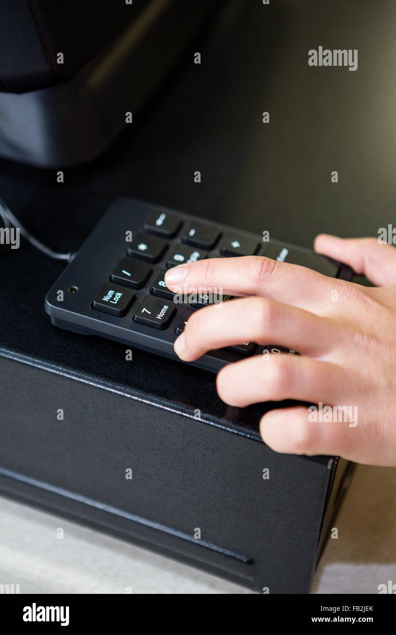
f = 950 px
Query: Tell me which of point (192, 171) and point (244, 470) sits nearer to the lens.
Result: point (244, 470)
Query: Report the point-to-point distance between the black keypad near (145, 278) and the keypad key near (302, 259). [centimeters] A rough figure will do. Digits only.
Result: 7
Query: I want to know how far point (327, 209) is from point (192, 171). [centimeters] A rough figure will do. Digits only.
Result: 7
Query: Give me the range from the camera to the black keypad near (145, 278). [centimeters] A rough figure will do. Digits only.
Result: 40
Query: How far would I have to move to get from point (244, 470) to point (209, 68) in a straight line? [centimeters] A rough figure will do. Digits only.
Result: 27
Query: distance from camera to the keypad key near (302, 259)? [centimeters] A rough figure will do. Digits only.
Result: 42
